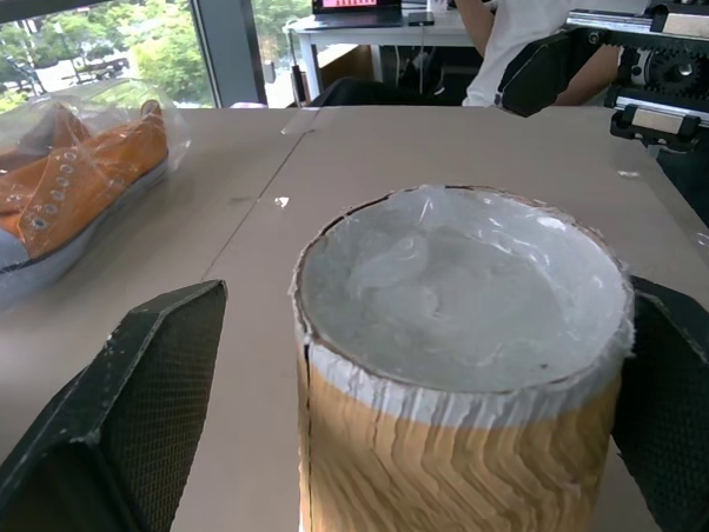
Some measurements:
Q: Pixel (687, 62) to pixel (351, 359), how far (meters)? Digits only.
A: 0.19
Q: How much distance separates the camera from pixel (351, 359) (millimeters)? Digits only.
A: 67
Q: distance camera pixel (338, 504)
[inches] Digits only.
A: 3
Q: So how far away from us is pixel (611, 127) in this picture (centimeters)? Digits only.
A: 21
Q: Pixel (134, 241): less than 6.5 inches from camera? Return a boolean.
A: False
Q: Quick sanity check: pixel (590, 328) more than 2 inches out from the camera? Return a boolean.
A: True
